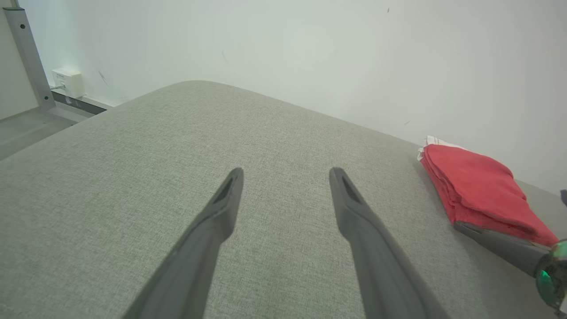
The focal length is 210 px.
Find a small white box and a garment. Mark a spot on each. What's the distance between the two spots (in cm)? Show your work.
Small white box: pixel (67, 78), depth ≈ 71.7 cm
Garment: pixel (483, 196), depth ≈ 25.8 cm
Gap in the image plane ≈ 108.5 cm
Depth gap = 71.7 - 25.8 = 45.9 cm
Total distance = sqrt(gap in the image plane^2 + depth gap^2) = sqrt(108.5^2 + 45.9^2) = 117.8 cm
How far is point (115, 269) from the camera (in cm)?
16.0
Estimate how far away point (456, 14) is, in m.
0.472
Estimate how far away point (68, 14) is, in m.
0.630
